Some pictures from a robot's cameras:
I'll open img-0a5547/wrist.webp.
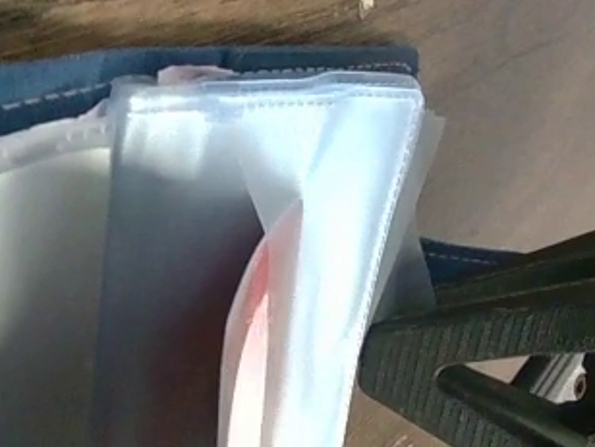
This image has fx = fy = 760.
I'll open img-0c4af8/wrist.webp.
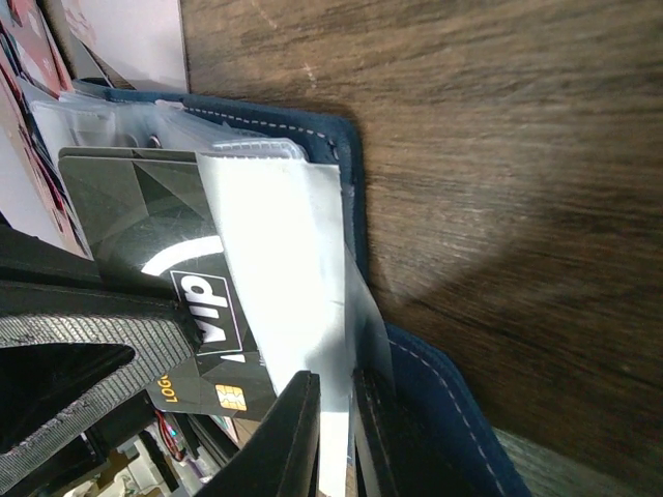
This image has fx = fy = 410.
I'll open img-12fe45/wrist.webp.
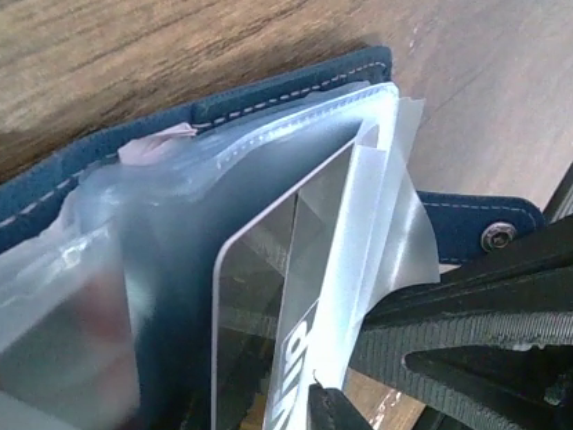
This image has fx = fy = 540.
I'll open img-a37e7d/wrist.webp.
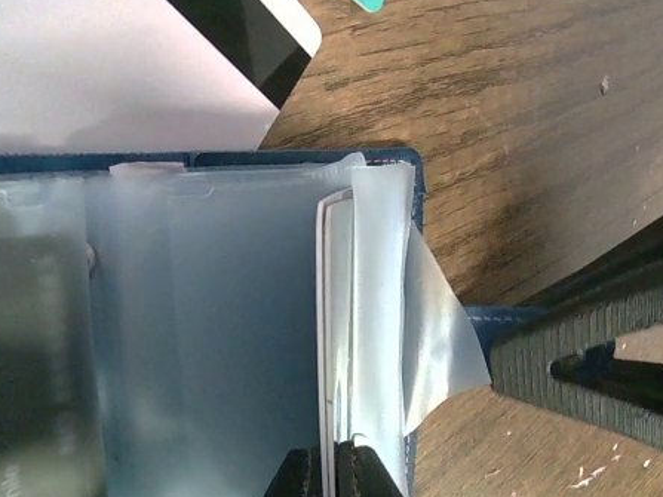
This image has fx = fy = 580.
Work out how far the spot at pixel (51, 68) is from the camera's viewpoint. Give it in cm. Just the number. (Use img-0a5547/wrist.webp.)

7.4

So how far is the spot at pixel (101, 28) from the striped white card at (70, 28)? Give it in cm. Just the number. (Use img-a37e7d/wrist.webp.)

0.5

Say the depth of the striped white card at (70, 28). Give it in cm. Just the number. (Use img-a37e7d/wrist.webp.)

8.5

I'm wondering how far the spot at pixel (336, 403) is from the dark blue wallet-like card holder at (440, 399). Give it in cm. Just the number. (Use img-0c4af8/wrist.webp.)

3.4

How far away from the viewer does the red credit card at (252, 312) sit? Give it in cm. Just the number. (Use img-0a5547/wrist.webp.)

11.1

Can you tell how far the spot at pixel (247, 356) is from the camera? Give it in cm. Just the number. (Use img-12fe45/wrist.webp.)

9.0

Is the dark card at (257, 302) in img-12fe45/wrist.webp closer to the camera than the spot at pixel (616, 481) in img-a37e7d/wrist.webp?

Yes

